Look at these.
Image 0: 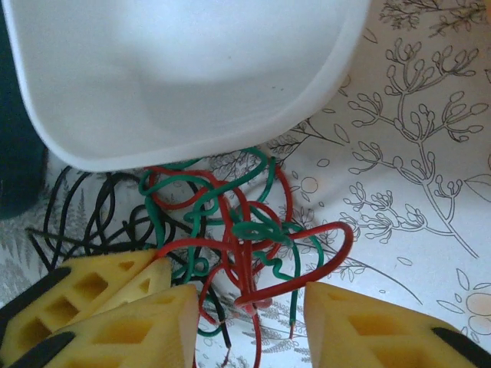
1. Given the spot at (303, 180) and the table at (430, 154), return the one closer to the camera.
The table at (430, 154).
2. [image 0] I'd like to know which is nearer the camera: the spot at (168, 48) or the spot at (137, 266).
The spot at (137, 266).
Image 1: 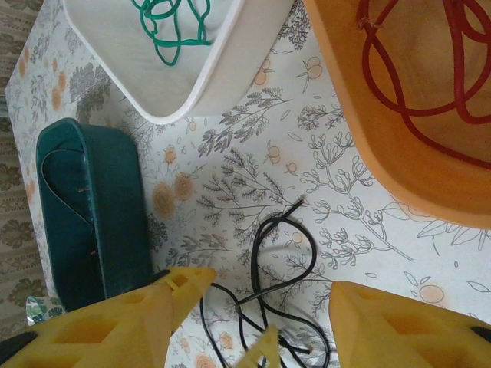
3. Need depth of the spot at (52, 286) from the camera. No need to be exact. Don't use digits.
Sixty-two centimetres.
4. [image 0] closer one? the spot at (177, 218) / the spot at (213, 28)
The spot at (213, 28).
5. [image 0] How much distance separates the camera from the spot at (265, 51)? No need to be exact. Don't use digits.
Sixteen centimetres.
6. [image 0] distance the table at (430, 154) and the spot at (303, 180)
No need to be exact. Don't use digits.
Six centimetres.
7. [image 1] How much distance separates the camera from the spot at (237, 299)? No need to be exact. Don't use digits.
Twenty-eight centimetres.
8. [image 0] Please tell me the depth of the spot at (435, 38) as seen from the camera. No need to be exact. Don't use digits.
Thirteen centimetres.
